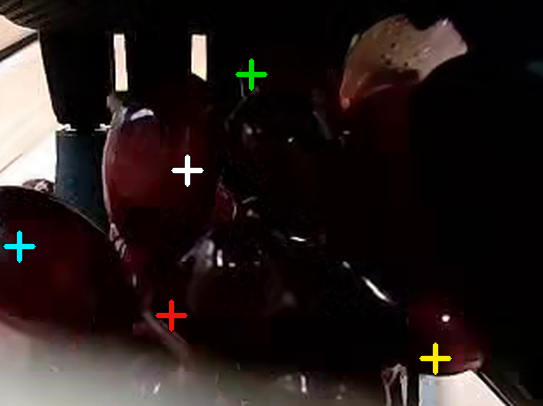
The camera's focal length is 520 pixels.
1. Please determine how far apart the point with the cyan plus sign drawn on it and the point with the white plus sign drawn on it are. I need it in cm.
Roughly 2.6cm
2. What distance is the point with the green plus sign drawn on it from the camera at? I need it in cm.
Roughly 7.8cm
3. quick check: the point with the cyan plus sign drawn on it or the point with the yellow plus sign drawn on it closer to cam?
The point with the cyan plus sign drawn on it
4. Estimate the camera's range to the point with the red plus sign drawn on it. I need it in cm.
Roughly 7.1cm
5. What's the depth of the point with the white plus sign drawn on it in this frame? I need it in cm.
Roughly 7.5cm
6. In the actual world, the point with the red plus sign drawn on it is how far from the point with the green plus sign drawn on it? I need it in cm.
Roughly 3.7cm
